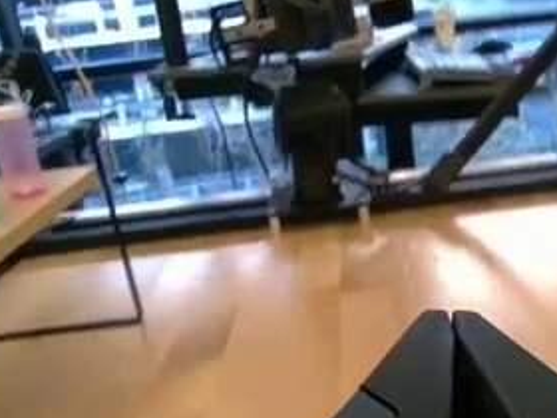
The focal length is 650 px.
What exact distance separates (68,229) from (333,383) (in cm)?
53.0

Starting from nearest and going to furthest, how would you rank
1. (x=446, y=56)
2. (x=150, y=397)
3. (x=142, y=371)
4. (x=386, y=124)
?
1. (x=150, y=397)
2. (x=142, y=371)
3. (x=386, y=124)
4. (x=446, y=56)

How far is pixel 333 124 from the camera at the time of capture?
761mm

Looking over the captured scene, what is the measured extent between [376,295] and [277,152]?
0.901 ft

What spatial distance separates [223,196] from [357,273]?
1.094ft

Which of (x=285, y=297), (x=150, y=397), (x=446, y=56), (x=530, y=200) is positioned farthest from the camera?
(x=446, y=56)

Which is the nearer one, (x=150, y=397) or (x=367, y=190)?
(x=150, y=397)

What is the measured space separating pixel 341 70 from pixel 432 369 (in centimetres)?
125.6

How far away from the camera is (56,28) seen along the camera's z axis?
356.5cm

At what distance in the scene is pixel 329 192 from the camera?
2.617 feet

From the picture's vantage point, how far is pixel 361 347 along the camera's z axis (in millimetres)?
488

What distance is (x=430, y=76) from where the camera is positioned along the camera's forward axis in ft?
4.209

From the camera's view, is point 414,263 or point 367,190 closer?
point 414,263

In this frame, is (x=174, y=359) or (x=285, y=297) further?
(x=285, y=297)

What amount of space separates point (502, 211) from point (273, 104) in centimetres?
29.7

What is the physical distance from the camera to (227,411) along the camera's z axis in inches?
17.62

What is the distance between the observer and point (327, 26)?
578 millimetres

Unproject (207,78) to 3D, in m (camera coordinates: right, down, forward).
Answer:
(-0.139, -0.269, 1.389)

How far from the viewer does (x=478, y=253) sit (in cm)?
61.7

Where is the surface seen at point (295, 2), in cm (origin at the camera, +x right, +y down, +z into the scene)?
(1.7, -17.9, 57.3)

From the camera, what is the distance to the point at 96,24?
3541 mm

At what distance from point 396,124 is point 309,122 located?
1.938ft

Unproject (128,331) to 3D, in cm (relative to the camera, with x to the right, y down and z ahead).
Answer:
(-12.9, 10.8, 59.5)
